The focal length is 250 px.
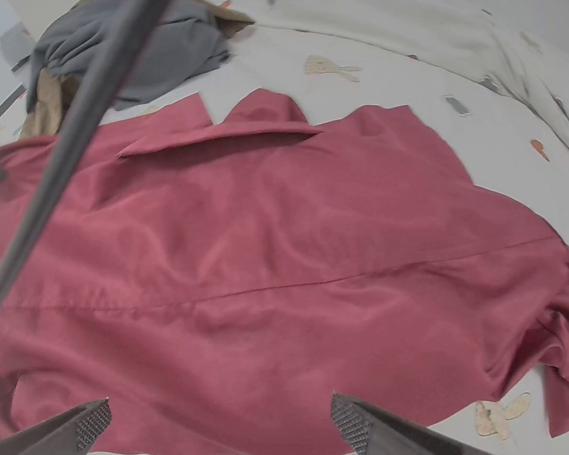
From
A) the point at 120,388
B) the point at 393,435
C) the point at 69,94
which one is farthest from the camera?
the point at 69,94

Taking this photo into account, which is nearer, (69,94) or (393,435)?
(393,435)

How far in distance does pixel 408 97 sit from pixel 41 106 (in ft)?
1.851

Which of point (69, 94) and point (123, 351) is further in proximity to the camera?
point (69, 94)

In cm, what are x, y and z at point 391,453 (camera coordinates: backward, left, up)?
(-5.5, -3.7, -6.3)

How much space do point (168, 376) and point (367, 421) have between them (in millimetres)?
102

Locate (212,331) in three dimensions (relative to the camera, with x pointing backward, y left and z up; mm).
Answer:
(-126, 39, -58)

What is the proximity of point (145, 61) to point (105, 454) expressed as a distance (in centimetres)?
44.3

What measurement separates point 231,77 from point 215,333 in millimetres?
352

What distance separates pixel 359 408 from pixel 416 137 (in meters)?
0.225

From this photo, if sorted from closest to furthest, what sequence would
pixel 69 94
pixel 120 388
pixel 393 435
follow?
pixel 393 435
pixel 120 388
pixel 69 94

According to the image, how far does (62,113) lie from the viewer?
269 mm

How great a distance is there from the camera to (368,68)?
352 mm

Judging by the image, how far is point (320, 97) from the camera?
0.303m

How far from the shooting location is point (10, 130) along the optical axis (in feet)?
1.208

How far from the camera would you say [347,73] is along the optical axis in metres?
0.341

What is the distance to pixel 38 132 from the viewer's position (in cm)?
28.2

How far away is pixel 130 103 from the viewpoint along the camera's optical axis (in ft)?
1.027

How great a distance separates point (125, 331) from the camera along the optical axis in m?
0.120

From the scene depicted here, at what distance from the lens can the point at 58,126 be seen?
267 millimetres

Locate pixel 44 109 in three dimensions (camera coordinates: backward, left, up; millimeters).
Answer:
(-292, 386, 232)

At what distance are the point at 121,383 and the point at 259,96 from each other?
273 millimetres
